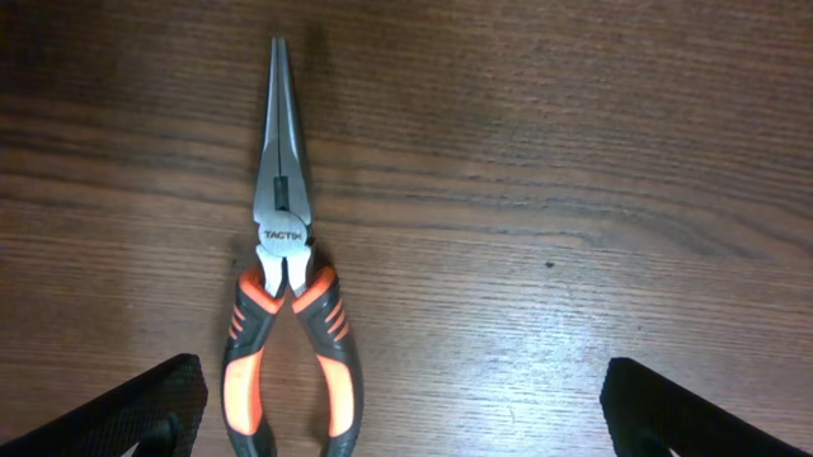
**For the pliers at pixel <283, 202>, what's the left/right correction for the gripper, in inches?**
Just about 1.5 inches to the left.

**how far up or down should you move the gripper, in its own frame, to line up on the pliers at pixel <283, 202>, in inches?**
Move 0.9 inches up.

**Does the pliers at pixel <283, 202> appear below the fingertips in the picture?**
No.

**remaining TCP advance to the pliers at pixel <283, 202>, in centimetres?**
Something like 5.3 centimetres.

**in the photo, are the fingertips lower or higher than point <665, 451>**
In the photo, the fingertips appear higher than point <665, 451>.

